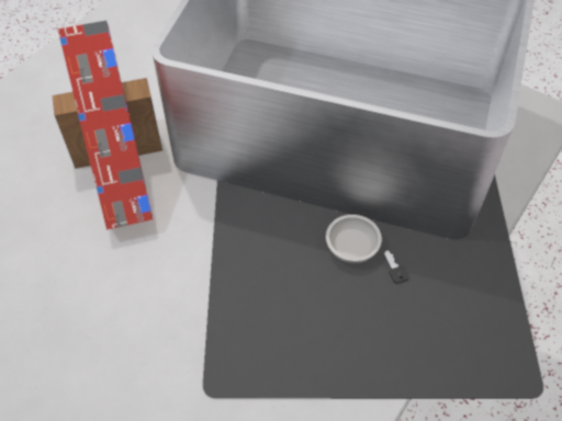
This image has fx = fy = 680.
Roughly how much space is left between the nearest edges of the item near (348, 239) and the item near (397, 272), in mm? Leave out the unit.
11

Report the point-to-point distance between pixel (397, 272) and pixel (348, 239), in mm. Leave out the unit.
67

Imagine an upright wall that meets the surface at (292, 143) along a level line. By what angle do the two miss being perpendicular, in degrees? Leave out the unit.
90

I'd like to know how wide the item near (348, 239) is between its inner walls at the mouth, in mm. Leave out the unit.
54

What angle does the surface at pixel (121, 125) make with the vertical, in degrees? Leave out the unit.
45

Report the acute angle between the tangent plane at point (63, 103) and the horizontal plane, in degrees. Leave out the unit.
0

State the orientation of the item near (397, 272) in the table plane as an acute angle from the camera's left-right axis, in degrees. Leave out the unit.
71

